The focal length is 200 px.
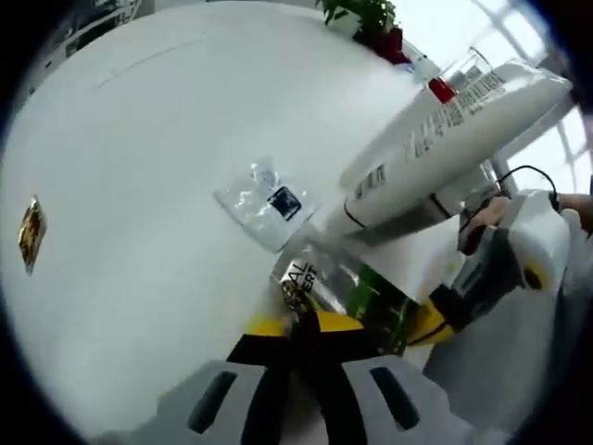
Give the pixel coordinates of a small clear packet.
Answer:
[262,201]

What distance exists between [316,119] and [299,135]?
0.141 feet

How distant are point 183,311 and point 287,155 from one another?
151 mm

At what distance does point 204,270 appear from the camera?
4.53 inches

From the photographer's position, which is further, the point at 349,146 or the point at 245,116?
the point at 349,146

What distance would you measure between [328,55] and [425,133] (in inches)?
16.42

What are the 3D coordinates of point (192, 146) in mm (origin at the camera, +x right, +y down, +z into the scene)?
(-92, -65, 139)

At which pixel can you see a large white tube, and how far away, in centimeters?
(435,139), 6.6 centimeters

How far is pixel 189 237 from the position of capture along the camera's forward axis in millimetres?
118

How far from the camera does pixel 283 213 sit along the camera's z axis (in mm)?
148

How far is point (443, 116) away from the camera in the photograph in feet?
0.213

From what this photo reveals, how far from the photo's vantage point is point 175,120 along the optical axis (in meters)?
0.140

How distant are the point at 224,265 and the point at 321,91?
25.8cm

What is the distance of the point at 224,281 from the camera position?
118 millimetres

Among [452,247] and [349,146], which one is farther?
[452,247]

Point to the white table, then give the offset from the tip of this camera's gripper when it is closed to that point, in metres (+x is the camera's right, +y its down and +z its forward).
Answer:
(139, 167), offset (-0.129, -0.096, -0.009)

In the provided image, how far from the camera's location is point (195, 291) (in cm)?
10.8

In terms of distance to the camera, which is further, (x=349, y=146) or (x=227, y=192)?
(x=349, y=146)

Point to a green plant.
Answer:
[361,14]

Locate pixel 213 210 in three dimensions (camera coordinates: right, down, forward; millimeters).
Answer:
(-62, -8, 130)

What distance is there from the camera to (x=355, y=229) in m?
0.142

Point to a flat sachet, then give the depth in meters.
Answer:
(345, 295), 0.142 meters
